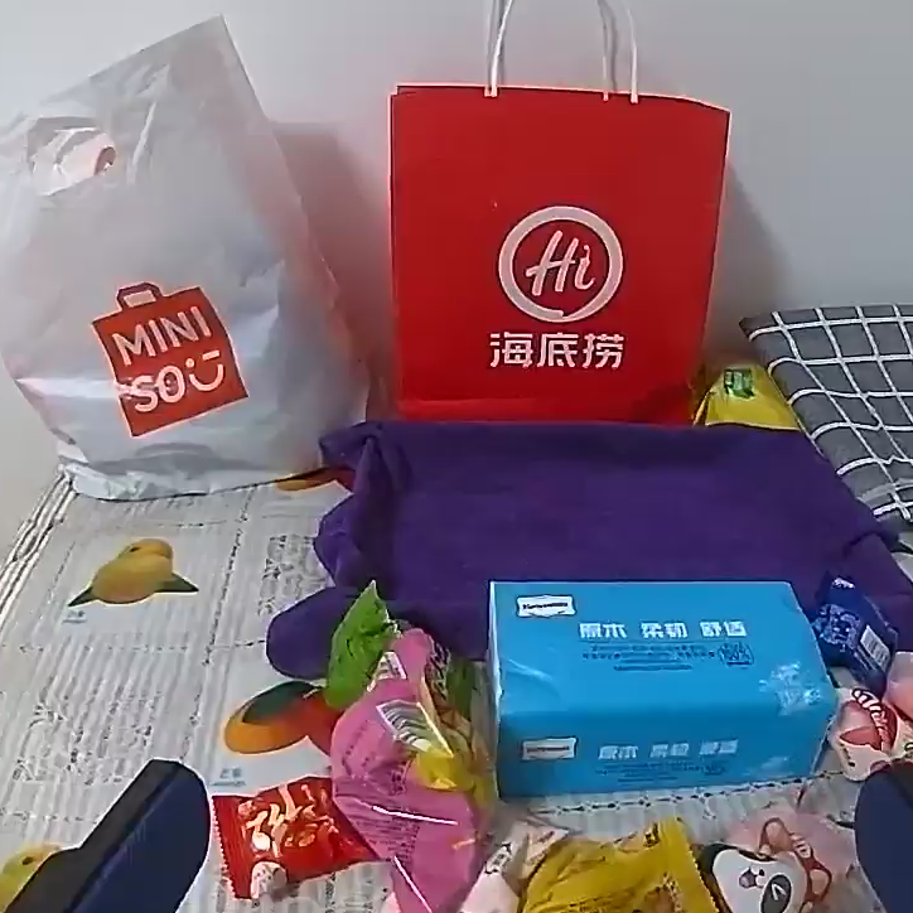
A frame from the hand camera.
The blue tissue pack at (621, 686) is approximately 10 cm in width.
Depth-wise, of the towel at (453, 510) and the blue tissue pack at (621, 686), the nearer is the blue tissue pack.
